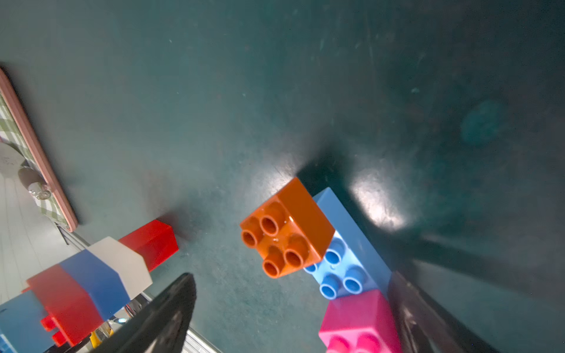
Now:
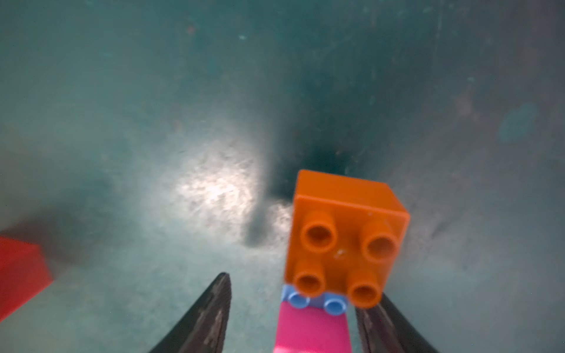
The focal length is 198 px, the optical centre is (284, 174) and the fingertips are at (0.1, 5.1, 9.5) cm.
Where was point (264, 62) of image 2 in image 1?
[258, 106]
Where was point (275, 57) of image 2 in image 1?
[263, 102]
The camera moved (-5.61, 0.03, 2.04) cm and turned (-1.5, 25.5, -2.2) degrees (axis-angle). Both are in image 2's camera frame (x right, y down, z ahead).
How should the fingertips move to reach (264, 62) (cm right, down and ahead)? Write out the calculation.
Same point in image 1: (258, 106)
Lens distortion: small
Without the rotation = (258, 106) rotated by (1.5, -25.5, 2.2) degrees = (158, 84)
Disparity in x = 158 - 264 = -106 px
Pixels from centre = 158 - 284 = -126 px
Depth = (focal length * move right - pixels from centre * move ahead) / disparity = (198 * (-5.61) - (-126) * 2.04) / (-106) = (-1110.78 - (-257.04)) / (-106) = -853.74 / (-106) = 8.1 cm
Right of the camera: about -0.8 cm
Down from the camera: about -4.2 cm
Offset = (right, down, depth) - fingertips = (-0.8, -4.2, 8.1) - (0.1, 5.1, 9.5) = (-0.9, -9.3, -1.4) cm
Is that point where the fingertips would close? no
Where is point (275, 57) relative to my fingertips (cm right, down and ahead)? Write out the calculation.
Same point in image 1: (263, 102)
Lens distortion: small
Without the rotation = (263, 102) rotated by (1.5, -25.5, 2.2) degrees = (165, 81)
Disparity in x = 165 - 275 = -110 px
Pixels from centre = 165 - 284 = -119 px
Depth = (focal length * move right - pixels from centre * move ahead) / disparity = (198 * (-5.61) - (-119) * 2.04) / (-110) = (-1110.78 - (-242.76)) / (-110) = -868.02 / (-110) = 7.9 cm
Right of the camera: about -0.4 cm
Down from the camera: about -4.3 cm
Offset = (right, down, depth) - fingertips = (-0.4, -4.3, 7.9) - (0.1, 5.1, 9.5) = (-0.5, -9.4, -1.6) cm
Is that point where the fingertips would close? no
